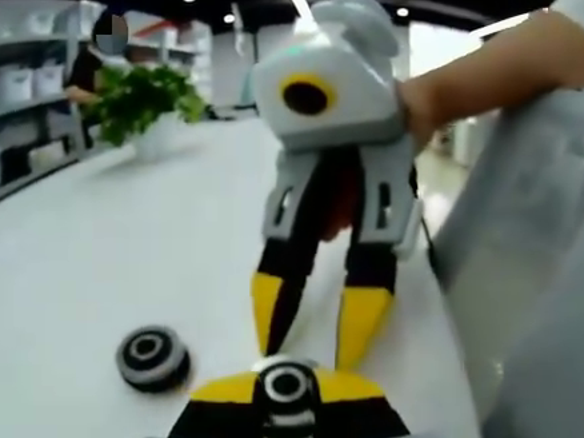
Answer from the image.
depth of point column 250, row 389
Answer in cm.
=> The camera is 8.8 cm from point column 250, row 389.
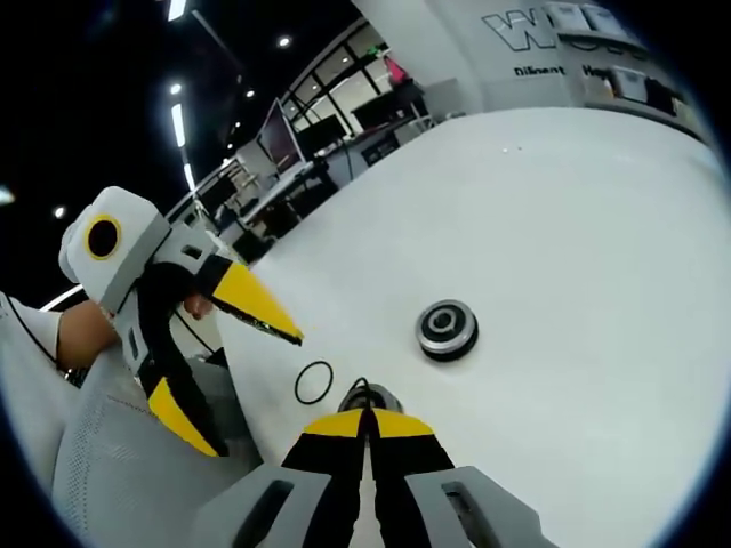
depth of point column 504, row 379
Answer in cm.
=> The camera is 12.3 cm from point column 504, row 379.
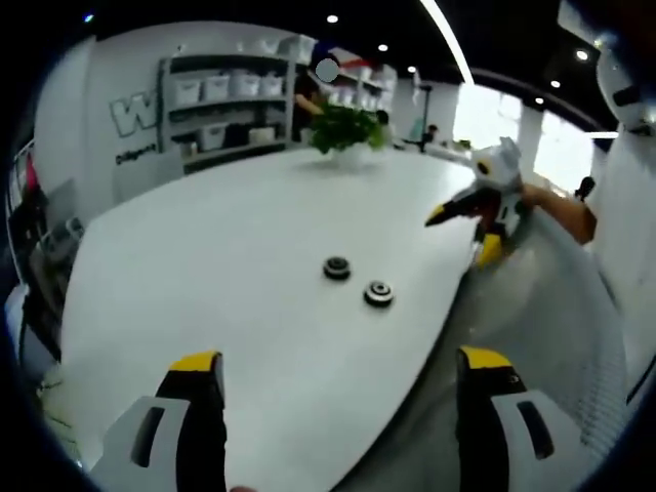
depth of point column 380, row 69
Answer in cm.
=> The camera is 318.9 cm from point column 380, row 69.
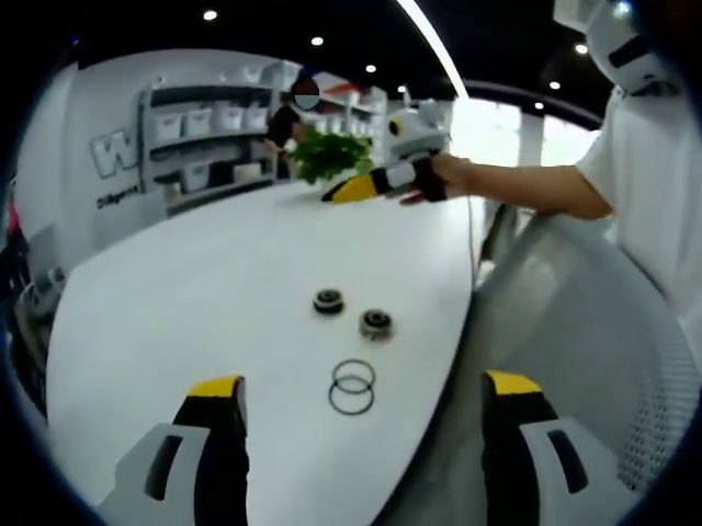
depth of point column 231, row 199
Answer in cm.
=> The camera is 101.8 cm from point column 231, row 199.
